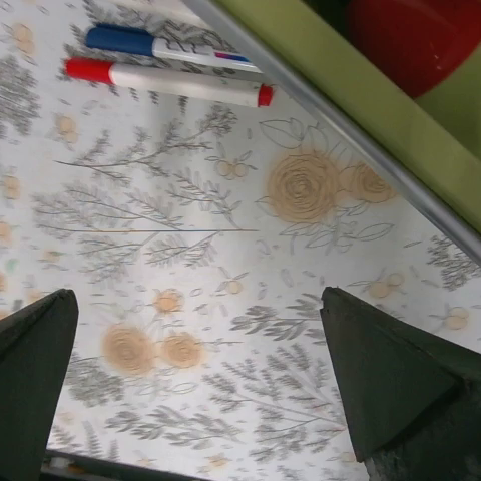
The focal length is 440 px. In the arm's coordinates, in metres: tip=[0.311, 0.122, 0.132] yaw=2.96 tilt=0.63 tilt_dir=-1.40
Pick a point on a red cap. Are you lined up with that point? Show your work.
Red cap: at (85, 69)
Going straight down, the gripper lands at: (250, 217)
Error right in the image: about -0.097 m
Error up in the image: about 0.087 m
Image right, in the arm's axes = (cos(yaw), sin(yaw)) = (cos(2.96), sin(2.96)) = (-0.984, 0.181)
Image up, in the arm's axes = (-sin(yaw), cos(yaw)) = (-0.181, -0.984)
Move = error right * image right + error up * image up = -0.097 * (-0.984, 0.181) + 0.087 * (-0.181, -0.984) = (0.080, -0.103) m
New position = tip + move = (0.311, 0.122) + (0.080, -0.103) = (0.391, 0.019) m
Distance to move = sqrt(0.080^2 + (-0.103)^2) = 0.130 m
Lined up (within 0.02 m)? 0.130 >= 0.02, so no
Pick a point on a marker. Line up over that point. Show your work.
Marker: at (251, 94)
Going straight down, the gripper lands at: (250, 217)
Error right in the image: about 0.001 m
Error up in the image: about 0.070 m
Image right, in the arm's axes = (cos(yaw), sin(yaw)) = (cos(2.96), sin(2.96)) = (-0.984, 0.181)
Image up, in the arm's axes = (-sin(yaw), cos(yaw)) = (-0.181, -0.984)
Move = error right * image right + error up * image up = 0.001 * (-0.984, 0.181) + 0.070 * (-0.181, -0.984) = (-0.014, -0.069) m
New position = tip + move = (0.311, 0.122) + (-0.014, -0.069) = (0.297, 0.053) m
Distance to move = sqrt((-0.014)^2 + (-0.069)^2) = 0.070 m
Lined up before moving (within 0.02 m)? 0.070 >= 0.02, so no
